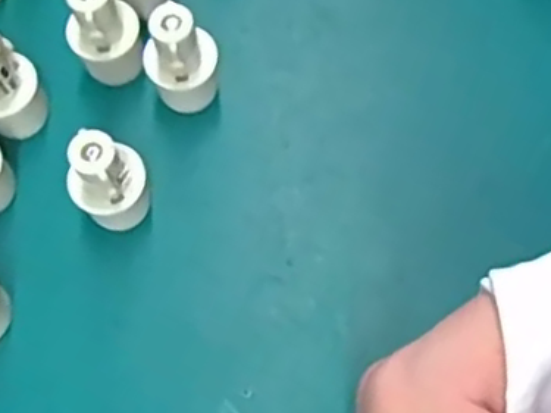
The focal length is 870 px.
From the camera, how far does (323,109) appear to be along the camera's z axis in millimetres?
302

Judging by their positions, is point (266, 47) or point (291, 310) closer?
point (291, 310)

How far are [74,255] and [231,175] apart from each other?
5.8cm

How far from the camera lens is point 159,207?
0.292m

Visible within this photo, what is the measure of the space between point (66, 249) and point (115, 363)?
0.042 meters

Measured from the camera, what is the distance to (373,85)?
1.000 feet

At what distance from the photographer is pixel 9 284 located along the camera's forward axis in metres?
0.286

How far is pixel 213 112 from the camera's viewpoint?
305mm

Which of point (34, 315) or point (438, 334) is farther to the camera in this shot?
point (34, 315)

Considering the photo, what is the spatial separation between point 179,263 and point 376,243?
0.212 feet

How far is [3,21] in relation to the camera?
320 millimetres

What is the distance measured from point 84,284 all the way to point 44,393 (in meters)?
0.036

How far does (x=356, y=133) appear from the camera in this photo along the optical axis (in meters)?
0.297

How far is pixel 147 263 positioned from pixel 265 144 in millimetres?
56

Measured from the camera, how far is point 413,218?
286 millimetres

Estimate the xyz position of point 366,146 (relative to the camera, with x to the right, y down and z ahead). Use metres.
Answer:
(0.031, -0.020, 0.295)

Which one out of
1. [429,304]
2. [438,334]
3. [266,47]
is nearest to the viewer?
[438,334]

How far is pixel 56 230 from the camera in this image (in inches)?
11.50

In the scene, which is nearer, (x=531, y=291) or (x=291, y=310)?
(x=531, y=291)

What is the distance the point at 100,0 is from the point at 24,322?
0.344 ft

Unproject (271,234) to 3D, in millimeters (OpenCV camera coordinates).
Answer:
(-1, 9, 285)

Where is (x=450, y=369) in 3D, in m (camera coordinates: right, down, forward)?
(0.039, 0.036, 0.195)

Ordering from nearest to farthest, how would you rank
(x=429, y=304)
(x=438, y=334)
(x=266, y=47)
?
(x=438, y=334), (x=429, y=304), (x=266, y=47)
